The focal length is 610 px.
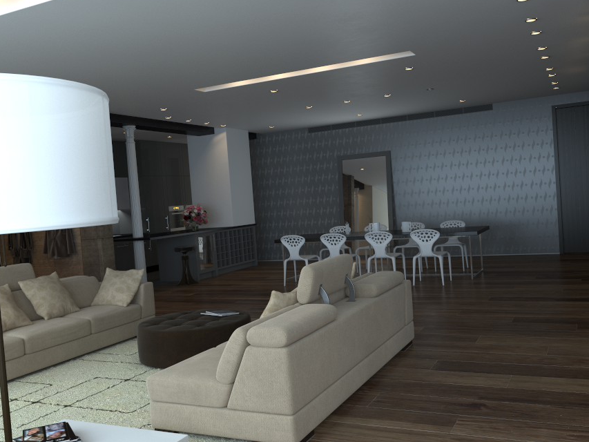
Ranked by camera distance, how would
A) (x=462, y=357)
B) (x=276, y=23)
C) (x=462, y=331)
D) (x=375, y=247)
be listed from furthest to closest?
(x=375, y=247) > (x=462, y=331) > (x=276, y=23) > (x=462, y=357)

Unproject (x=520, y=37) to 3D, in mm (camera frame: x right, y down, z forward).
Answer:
(2498, -2029, 6831)

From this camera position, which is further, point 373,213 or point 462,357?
point 373,213

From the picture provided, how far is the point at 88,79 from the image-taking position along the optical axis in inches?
285

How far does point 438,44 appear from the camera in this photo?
6.85 m

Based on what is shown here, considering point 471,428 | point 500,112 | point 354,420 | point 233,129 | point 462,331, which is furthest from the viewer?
point 233,129

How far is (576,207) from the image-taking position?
38.3 feet

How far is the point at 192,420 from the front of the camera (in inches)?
142

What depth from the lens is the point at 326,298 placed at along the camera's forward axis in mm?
4189

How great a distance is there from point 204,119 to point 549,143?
6542mm

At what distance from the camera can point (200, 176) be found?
1300 cm

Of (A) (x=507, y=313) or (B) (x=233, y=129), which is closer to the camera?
(A) (x=507, y=313)

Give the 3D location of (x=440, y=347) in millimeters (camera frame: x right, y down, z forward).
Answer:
(1285, 1113, 5428)

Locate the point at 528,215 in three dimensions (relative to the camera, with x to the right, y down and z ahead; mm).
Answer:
(4536, -100, 11957)

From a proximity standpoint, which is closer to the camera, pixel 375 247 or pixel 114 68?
pixel 114 68

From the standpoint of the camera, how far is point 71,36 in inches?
215

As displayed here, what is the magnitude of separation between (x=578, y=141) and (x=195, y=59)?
26.5 ft

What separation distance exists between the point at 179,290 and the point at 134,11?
624 cm

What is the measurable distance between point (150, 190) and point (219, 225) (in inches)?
83.5

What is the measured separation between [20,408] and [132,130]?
6.94 metres

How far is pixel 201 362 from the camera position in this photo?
393cm

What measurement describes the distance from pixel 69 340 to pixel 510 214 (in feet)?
29.8

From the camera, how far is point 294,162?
14.0 m
